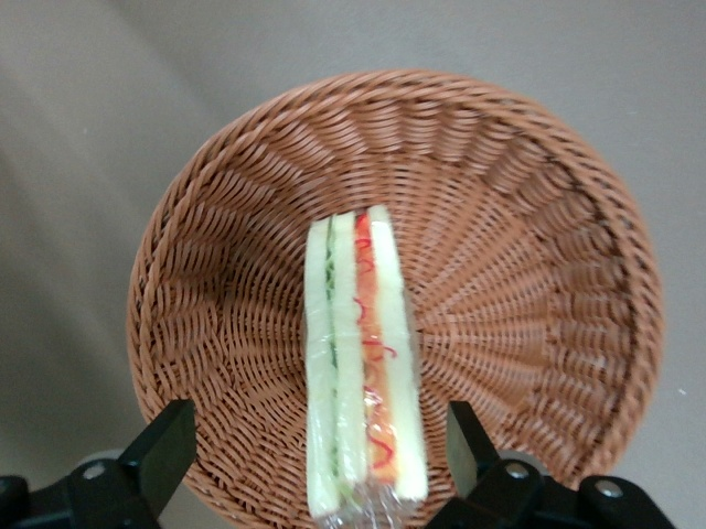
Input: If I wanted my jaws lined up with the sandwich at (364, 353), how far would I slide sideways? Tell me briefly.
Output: Roughly 1.6 centimetres right for the sandwich at (364, 353).
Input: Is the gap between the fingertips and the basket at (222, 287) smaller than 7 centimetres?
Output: No.
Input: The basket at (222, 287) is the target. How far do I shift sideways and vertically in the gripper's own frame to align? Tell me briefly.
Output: You'd move 7.2 centimetres left and 2.3 centimetres up.
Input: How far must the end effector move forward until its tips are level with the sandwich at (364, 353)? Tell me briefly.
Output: Something like 3.3 centimetres.
